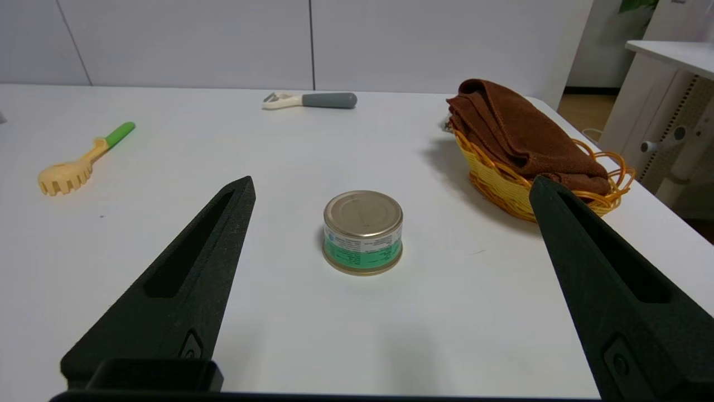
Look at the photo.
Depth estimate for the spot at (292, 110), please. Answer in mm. 546 mm
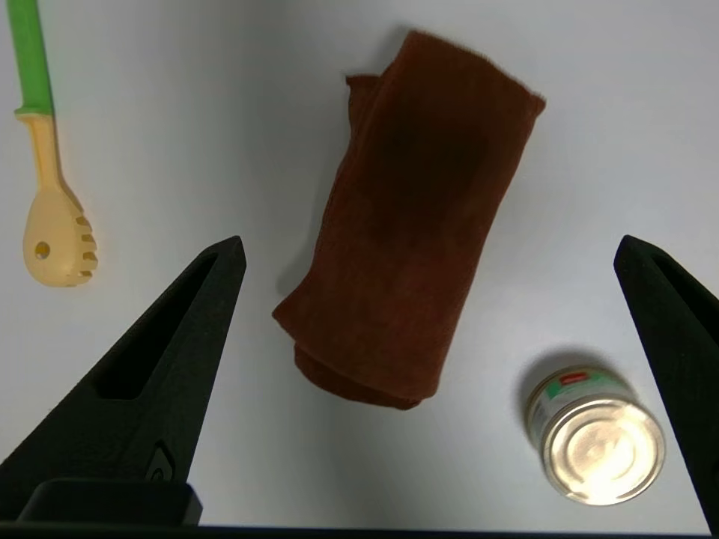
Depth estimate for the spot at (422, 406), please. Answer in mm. 286 mm
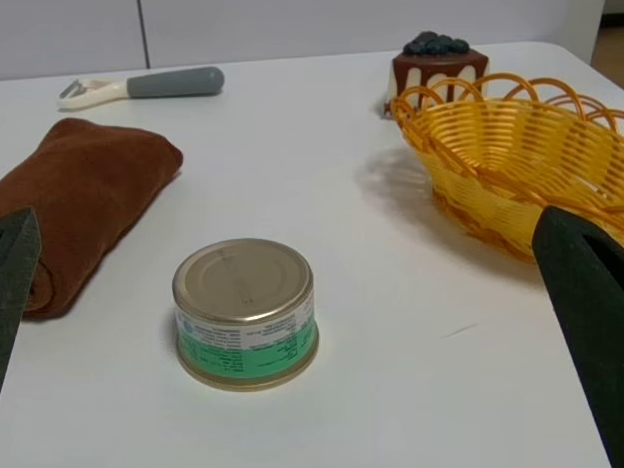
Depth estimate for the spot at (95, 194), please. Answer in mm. 347 mm
